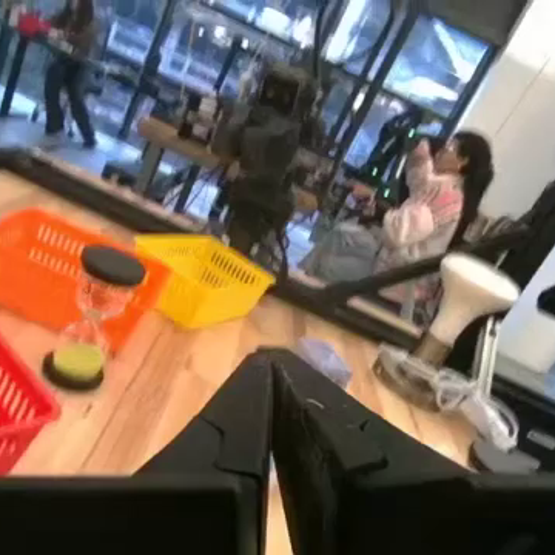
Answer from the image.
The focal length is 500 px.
How far is the fingertip position from the yellow basket seen at (211, 299)?
A. 40 centimeters
B. 22 centimeters
Answer:
A
Looking down the gripper's axis, how far ahead of the tips is the orange basket seen at (33, 262)?
A. 43 centimeters
B. 28 centimeters
Answer:
B
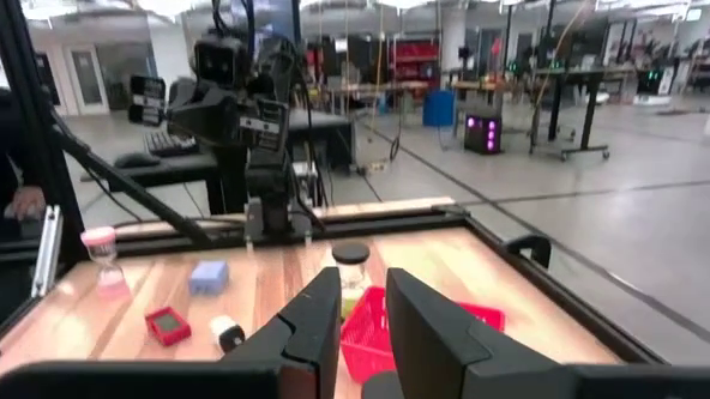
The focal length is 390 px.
How far is the fingertip position from the red basket seen at (367, 364)?
A. 31 centimeters
B. 15 centimeters
Answer:
A
